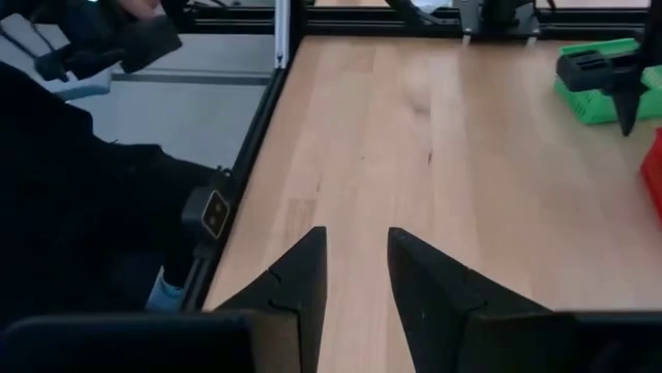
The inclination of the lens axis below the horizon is 54 degrees.
